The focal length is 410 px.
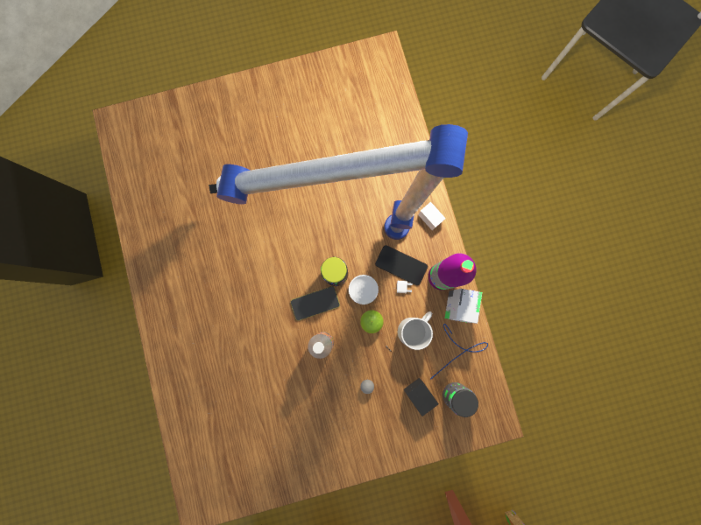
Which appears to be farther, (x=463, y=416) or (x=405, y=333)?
(x=405, y=333)

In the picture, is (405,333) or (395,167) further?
(405,333)

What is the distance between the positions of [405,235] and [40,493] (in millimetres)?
2395

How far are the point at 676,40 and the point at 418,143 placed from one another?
2.074 meters

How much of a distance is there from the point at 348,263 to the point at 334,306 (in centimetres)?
14.7

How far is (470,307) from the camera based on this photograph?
45.86 inches

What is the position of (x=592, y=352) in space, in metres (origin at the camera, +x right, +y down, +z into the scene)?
(1.318, 0.488, 2.221)

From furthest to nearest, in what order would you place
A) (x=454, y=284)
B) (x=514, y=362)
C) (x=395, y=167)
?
(x=514, y=362)
(x=454, y=284)
(x=395, y=167)

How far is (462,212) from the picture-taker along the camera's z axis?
231.8 centimetres

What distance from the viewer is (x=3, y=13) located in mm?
2070

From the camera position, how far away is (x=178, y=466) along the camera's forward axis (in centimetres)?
126.5

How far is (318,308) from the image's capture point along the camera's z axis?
1.310 m

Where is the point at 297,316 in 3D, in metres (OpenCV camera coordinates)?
(-0.170, 0.172, 1.307)

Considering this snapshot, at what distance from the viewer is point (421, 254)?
4.382 ft

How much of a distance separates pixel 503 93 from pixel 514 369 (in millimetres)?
1589

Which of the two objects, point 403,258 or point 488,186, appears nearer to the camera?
point 403,258

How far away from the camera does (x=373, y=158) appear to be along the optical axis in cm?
72.4

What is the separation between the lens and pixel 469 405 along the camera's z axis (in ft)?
3.811

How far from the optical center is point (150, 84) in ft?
7.955

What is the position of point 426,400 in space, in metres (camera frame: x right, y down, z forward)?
(0.225, 0.409, 1.211)

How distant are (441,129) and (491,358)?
34.07 inches

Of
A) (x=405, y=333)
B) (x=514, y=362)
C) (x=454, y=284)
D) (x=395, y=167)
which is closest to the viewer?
(x=395, y=167)

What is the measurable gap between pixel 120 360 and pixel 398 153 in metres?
2.163
